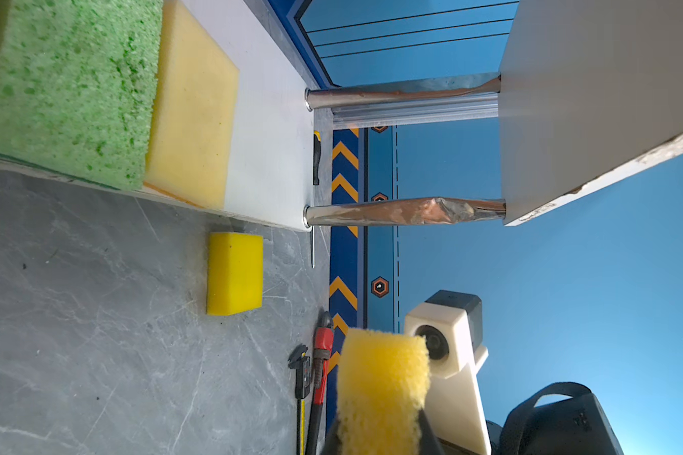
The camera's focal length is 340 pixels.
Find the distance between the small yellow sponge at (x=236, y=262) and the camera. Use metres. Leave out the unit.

0.377

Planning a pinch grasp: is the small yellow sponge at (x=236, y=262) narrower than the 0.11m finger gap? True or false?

True

